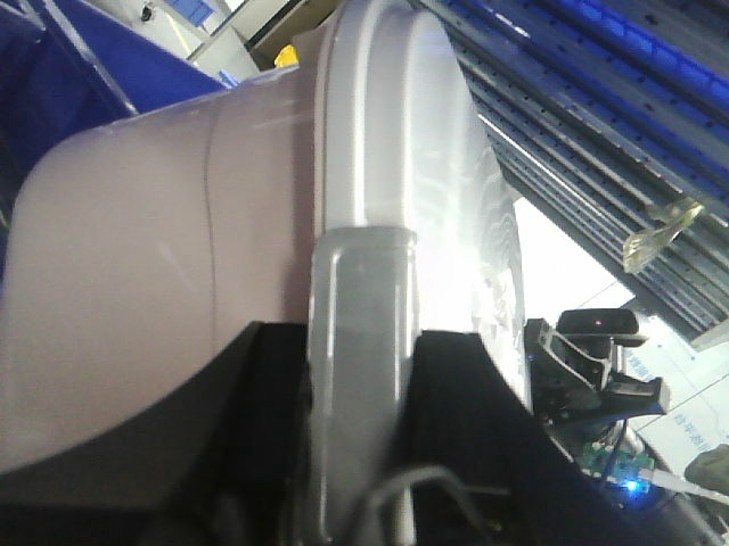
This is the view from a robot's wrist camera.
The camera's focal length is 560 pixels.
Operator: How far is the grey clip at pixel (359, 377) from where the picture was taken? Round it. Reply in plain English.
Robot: Measured from the camera, the grey clip at pixel (359, 377) is 10 cm away.
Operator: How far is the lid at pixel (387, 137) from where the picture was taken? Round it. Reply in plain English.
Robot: Measured from the camera, the lid at pixel (387, 137) is 12 cm away.
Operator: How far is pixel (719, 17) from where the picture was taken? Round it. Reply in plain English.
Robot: Measured from the camera, pixel (719, 17) is 45 cm away.
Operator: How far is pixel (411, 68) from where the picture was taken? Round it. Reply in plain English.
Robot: Measured from the camera, pixel (411, 68) is 13 cm away.
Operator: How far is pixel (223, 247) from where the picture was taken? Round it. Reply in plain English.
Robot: Measured from the camera, pixel (223, 247) is 14 cm away.
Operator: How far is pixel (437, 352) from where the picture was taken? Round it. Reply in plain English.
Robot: Measured from the camera, pixel (437, 352) is 10 cm away.
